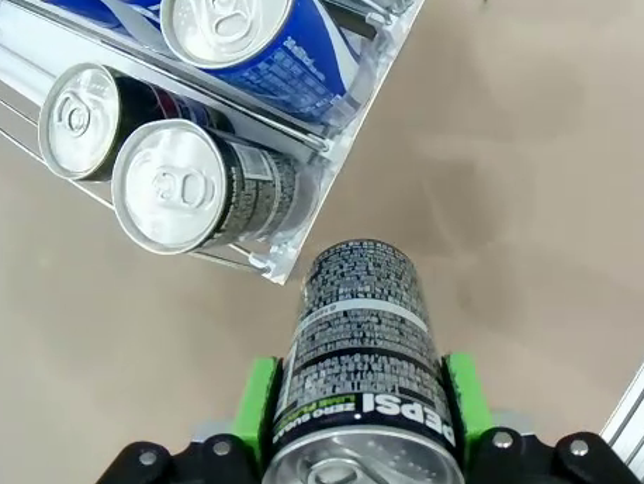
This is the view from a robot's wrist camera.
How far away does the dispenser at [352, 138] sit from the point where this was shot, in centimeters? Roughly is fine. 29 centimeters
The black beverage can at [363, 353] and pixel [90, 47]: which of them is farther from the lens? pixel [90, 47]
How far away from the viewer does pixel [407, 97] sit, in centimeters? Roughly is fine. 29 centimeters
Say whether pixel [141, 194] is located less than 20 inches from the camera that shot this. yep
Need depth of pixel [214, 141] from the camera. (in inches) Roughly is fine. 7 inches
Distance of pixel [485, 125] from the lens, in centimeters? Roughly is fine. 28 centimeters
